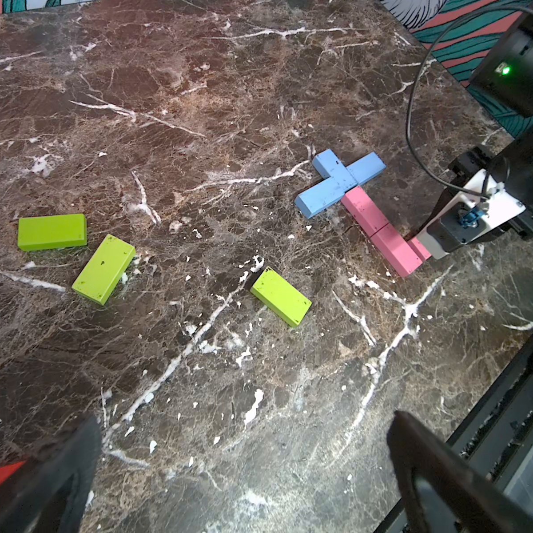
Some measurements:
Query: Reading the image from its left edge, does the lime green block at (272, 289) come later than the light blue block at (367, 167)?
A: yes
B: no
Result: B
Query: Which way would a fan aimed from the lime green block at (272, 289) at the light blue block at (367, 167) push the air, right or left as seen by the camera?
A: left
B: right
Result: B
